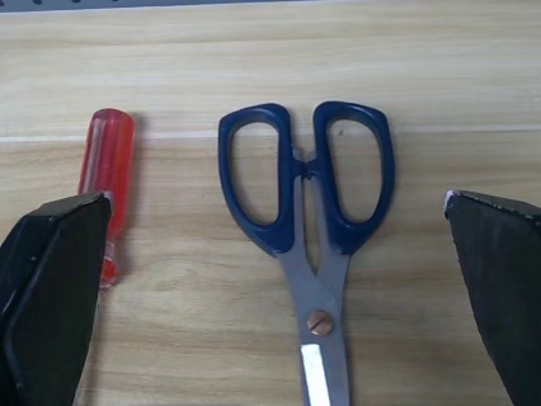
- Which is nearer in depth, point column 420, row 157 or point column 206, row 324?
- Point column 206, row 324
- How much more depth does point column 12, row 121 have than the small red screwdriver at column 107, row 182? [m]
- 0.035 m
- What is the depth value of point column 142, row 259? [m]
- 0.218 m
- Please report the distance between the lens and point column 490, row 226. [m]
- 0.092 m
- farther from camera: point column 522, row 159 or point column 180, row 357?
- Point column 522, row 159
